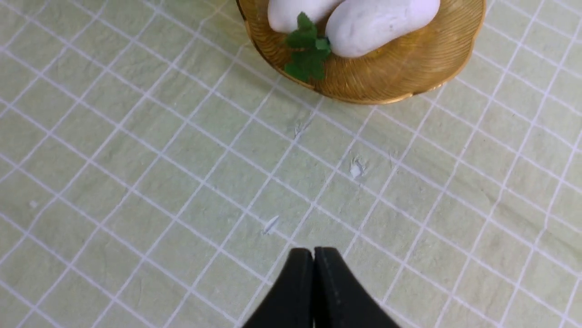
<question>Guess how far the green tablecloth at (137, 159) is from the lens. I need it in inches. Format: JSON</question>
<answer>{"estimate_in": 15.1}</answer>
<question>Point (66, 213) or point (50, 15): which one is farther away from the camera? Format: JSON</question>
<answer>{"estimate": "point (50, 15)"}</answer>
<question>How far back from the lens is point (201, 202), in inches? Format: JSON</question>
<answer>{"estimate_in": 14.8}</answer>
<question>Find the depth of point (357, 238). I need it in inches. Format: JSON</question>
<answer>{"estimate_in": 14.7}</answer>
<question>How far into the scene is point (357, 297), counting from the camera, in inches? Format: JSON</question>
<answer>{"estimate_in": 3.4}</answer>
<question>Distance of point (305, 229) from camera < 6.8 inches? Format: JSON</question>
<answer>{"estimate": false}</answer>
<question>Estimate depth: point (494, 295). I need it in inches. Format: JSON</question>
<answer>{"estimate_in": 14.4}</answer>
